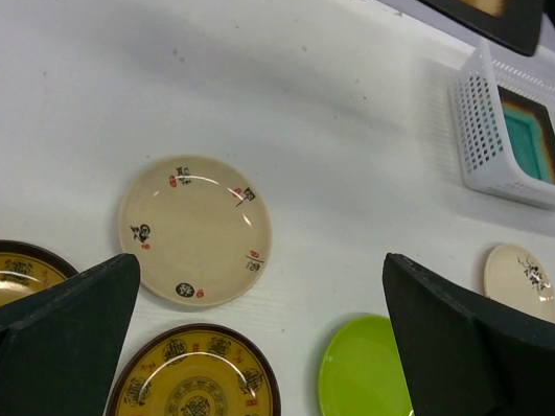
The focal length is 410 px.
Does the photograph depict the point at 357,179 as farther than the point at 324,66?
No

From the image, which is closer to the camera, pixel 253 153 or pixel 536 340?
pixel 536 340

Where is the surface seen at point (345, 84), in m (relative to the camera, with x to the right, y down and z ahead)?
(0.093, -0.170, 0.565)

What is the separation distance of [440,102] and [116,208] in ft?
1.696

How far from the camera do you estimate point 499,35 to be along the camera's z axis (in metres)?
0.225

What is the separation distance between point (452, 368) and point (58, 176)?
1.197ft

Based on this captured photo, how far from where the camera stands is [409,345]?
0.397 feet

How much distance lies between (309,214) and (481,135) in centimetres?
28.8

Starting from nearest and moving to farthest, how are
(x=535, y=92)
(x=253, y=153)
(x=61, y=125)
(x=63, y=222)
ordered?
(x=63, y=222) → (x=61, y=125) → (x=253, y=153) → (x=535, y=92)

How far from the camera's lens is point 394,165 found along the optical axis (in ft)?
1.819

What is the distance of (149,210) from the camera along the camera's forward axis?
0.384 m

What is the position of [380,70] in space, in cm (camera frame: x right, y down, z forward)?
(15.4, -20.4, 61.0)

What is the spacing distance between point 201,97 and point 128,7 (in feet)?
0.421

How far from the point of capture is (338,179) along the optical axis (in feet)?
1.652

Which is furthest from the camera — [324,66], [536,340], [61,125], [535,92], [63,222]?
[535,92]

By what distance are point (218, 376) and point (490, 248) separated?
0.437m

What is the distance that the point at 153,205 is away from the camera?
15.27 inches

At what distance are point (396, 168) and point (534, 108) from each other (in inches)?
14.70

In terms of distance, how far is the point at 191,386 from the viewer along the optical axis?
1.144ft

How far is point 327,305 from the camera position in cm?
43.8

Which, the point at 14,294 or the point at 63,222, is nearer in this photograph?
the point at 14,294

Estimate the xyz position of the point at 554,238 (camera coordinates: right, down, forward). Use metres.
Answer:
(0.455, 0.051, 0.665)

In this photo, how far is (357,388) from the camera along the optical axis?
0.418 m
